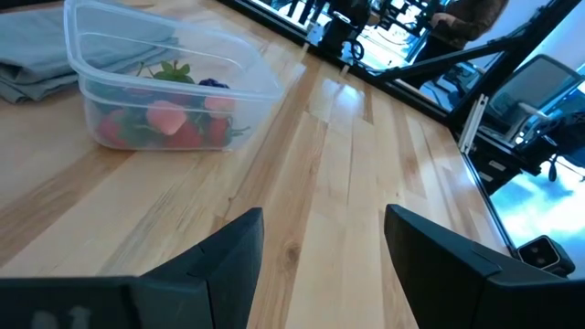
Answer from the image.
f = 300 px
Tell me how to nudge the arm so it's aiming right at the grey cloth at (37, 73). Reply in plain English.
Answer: Translate 0.231 meters to the left and 0.046 meters up.
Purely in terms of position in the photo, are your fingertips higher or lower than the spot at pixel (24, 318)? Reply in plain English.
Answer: The fingertips are higher in the photo.
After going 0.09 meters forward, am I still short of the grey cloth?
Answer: yep
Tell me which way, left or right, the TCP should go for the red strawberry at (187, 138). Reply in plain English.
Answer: I'm going with left.
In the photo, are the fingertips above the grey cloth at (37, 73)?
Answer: Nope.
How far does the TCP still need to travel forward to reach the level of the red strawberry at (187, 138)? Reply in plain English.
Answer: That'd be 0.171 meters.
